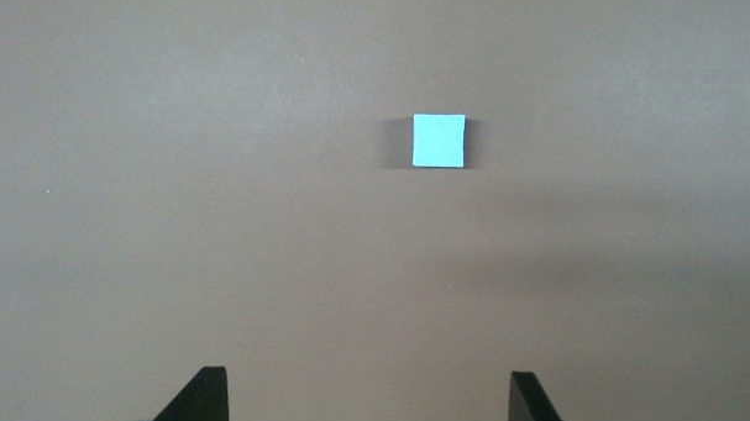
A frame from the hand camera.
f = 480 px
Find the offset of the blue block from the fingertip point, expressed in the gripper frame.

right by 5 cm, up by 13 cm, forward by 40 cm

